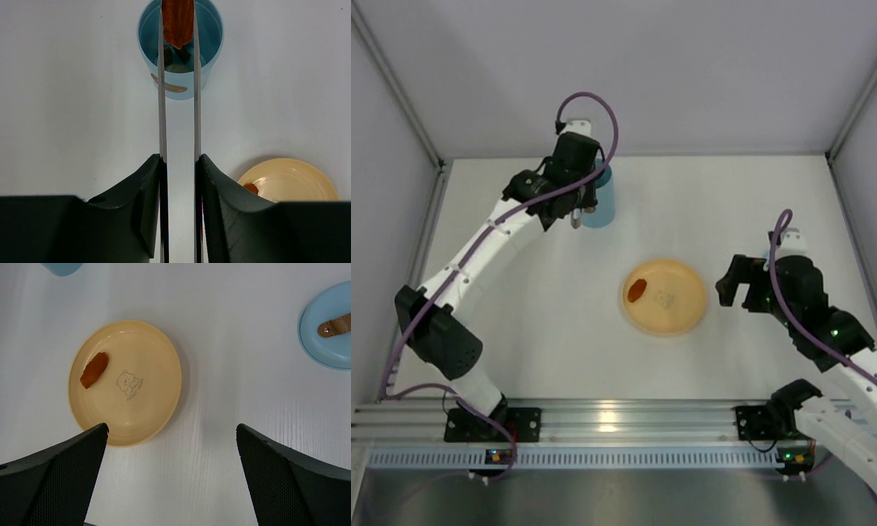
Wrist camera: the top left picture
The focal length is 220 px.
Operator: I need the distance between the fingertips and the lunch box @ <204, 68>. Tell me briefly.
Robot: roughly 15.3 centimetres
